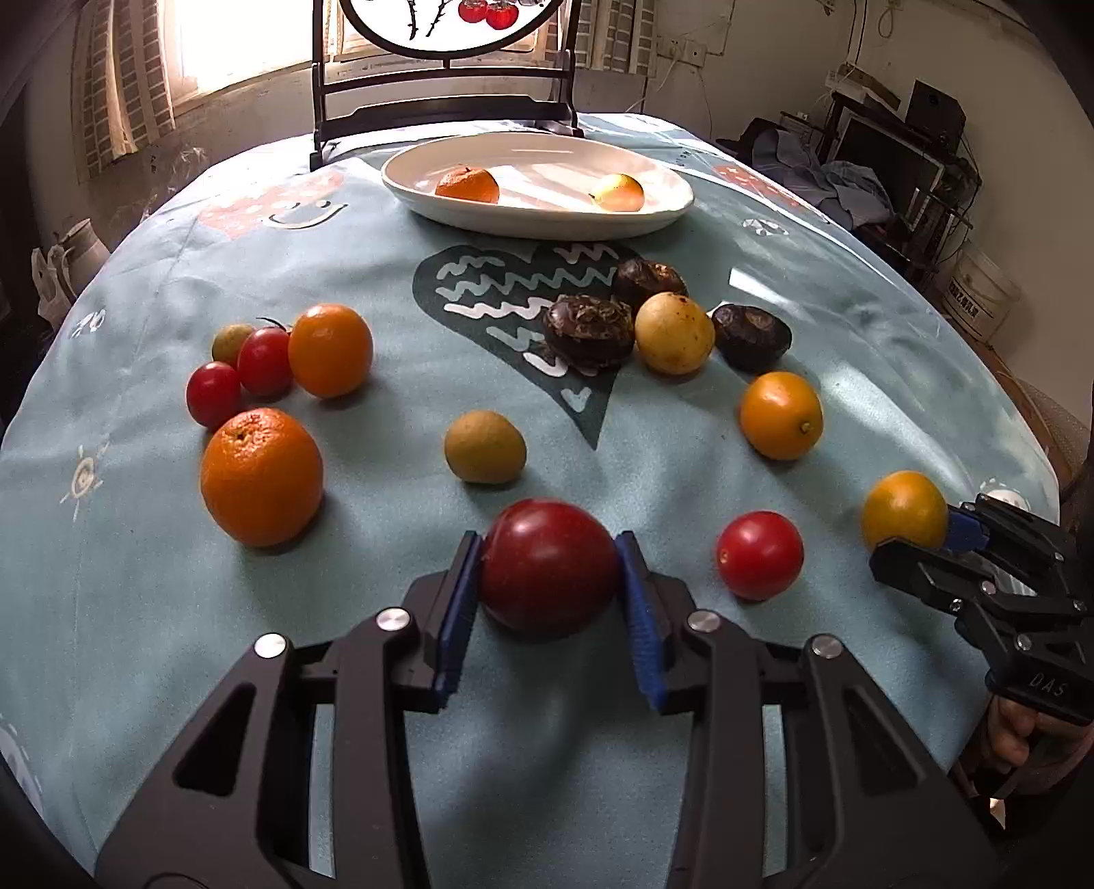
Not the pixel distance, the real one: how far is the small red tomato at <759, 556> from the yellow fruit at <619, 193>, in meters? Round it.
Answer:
0.26
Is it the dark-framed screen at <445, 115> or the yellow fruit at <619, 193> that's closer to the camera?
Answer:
yellow fruit
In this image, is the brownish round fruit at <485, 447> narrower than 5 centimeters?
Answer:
Yep.
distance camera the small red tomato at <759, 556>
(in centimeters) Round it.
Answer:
11
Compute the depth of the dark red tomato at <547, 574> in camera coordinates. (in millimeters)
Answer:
95
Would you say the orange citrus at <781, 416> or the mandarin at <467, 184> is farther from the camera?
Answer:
mandarin
